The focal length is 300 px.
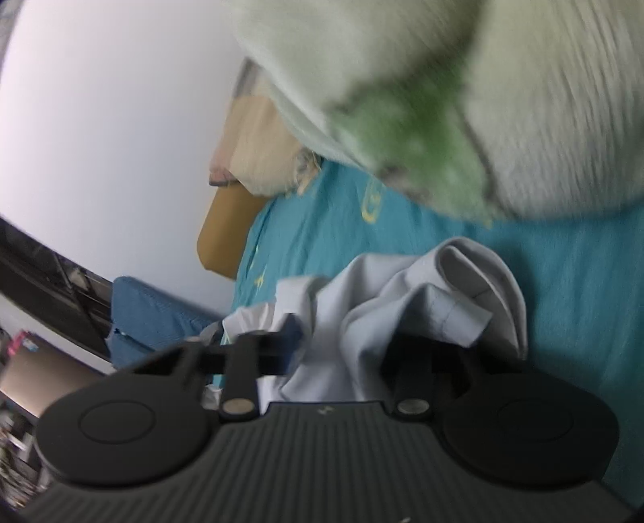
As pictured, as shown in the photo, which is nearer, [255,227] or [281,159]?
[281,159]

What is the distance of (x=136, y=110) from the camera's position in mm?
790

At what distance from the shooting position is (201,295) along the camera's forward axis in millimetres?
1231

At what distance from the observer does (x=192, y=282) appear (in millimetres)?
1189

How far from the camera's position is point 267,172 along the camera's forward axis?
2.029ft

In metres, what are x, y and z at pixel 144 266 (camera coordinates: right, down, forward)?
(-0.797, 0.069, 1.131)

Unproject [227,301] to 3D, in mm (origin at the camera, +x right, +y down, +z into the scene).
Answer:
(-440, 227, 1252)

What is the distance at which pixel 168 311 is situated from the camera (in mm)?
1193

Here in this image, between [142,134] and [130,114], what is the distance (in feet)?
0.307

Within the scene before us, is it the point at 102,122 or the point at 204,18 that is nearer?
the point at 204,18

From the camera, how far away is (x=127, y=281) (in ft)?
3.722

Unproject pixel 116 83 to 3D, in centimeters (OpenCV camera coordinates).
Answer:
(-73.1, -57.9, 72.4)

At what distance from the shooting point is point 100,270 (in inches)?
44.35

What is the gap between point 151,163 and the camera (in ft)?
2.950

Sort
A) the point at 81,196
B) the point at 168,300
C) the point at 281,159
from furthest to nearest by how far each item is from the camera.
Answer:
1. the point at 168,300
2. the point at 81,196
3. the point at 281,159

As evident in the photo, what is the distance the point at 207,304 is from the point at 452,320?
1.334 m

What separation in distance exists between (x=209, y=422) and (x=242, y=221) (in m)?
0.873

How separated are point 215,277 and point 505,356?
1222 mm

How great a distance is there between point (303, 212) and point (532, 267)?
383 mm

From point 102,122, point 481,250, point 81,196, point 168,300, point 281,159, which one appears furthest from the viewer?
point 168,300

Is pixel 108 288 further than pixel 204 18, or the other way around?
pixel 108 288

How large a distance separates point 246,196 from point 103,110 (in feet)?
2.205

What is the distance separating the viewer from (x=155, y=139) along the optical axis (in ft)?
2.808
